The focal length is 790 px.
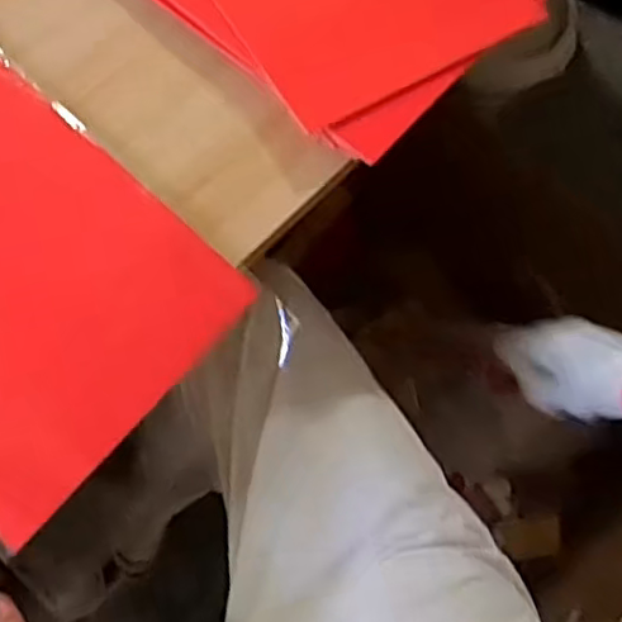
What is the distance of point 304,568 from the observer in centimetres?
55.8

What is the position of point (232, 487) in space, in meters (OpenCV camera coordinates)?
(-0.062, 0.126, 0.607)

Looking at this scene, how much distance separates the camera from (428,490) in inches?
22.75

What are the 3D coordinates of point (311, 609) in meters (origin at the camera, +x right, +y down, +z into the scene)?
(-0.005, 0.185, 0.546)

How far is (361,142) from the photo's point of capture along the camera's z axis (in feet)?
1.763

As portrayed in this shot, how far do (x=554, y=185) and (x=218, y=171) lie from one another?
0.510m

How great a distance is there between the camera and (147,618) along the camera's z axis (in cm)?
109.2

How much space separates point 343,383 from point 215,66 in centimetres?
24.8

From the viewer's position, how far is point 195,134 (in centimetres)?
52.7

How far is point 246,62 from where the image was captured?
0.535 meters

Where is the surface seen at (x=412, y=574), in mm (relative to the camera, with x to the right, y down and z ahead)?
(58, 160, 546)

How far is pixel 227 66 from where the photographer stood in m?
0.534

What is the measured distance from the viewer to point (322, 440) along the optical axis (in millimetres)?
583

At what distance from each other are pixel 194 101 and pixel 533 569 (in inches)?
30.46

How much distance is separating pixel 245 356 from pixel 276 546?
132 mm

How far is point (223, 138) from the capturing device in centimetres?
53.0
